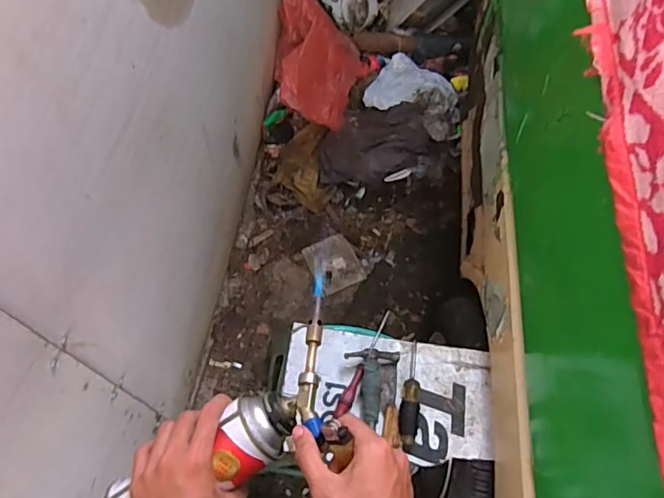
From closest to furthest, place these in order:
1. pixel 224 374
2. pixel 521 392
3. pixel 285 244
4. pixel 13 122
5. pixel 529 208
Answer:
pixel 13 122
pixel 521 392
pixel 529 208
pixel 224 374
pixel 285 244

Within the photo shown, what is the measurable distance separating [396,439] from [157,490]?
56.2cm

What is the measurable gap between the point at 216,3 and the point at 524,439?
2.982ft

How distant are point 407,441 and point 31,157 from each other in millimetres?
728

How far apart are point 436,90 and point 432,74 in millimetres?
70

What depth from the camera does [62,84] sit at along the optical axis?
53.4cm

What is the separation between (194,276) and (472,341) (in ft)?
1.913

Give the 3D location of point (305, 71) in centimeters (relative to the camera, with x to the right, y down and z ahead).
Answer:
(-7.2, -48.8, 143.4)

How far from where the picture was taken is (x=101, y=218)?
67.1 centimetres

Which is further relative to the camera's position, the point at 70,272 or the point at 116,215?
the point at 116,215

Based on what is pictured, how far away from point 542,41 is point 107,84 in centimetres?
68.5

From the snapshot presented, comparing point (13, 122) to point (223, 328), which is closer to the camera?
point (13, 122)

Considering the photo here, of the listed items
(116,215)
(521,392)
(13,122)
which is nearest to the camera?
(13,122)

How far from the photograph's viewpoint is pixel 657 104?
54.2cm

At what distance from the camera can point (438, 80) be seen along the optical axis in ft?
5.467

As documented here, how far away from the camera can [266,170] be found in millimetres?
1627

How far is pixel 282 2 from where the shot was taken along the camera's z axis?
1.463 metres

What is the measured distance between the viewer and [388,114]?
5.188 ft

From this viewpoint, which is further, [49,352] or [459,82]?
[459,82]

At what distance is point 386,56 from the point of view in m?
1.651

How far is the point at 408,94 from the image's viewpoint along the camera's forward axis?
1605mm

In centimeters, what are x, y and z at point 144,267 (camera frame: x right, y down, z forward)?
(-30.6, 2.9, 84.5)

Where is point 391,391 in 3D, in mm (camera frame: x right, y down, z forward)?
(106, 256, 963)
